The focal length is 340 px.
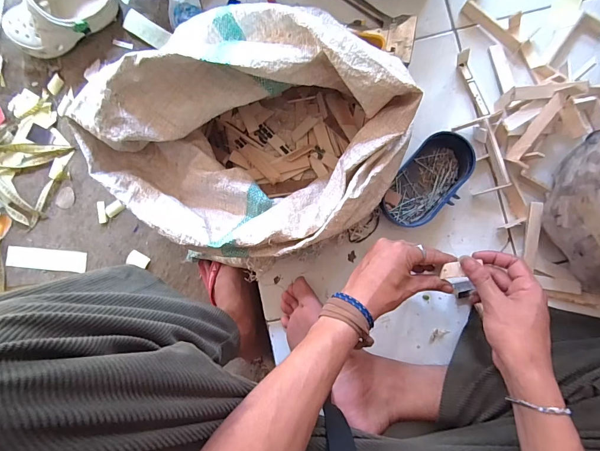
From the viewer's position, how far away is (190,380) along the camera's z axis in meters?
0.288

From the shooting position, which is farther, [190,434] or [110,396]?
[190,434]

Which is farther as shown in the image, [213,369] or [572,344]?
[572,344]

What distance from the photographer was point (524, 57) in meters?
0.543

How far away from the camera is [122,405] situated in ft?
0.762

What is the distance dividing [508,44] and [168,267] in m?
0.708

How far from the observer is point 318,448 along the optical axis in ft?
1.180

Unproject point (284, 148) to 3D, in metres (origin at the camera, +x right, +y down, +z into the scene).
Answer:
(-0.026, -0.125, 0.554)

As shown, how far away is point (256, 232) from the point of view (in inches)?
17.33

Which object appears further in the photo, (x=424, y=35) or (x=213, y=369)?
(x=424, y=35)

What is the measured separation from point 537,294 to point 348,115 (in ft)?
1.108

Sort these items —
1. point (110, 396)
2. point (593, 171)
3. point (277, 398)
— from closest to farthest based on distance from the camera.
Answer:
point (110, 396) → point (277, 398) → point (593, 171)

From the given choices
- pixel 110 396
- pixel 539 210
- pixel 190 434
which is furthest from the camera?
pixel 539 210

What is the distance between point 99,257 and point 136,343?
1.656 feet

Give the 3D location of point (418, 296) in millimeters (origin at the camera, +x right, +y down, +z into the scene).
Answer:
(183, 109, 536)

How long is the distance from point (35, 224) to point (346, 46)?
76.0 cm

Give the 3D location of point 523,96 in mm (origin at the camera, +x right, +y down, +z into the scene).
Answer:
(327, -190, 509)

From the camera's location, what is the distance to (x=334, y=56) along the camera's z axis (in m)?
0.372

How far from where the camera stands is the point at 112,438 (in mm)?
224

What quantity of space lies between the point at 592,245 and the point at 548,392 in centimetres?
20.0

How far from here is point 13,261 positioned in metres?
0.735

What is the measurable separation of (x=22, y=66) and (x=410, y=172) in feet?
2.790

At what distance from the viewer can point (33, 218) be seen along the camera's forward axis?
735 mm
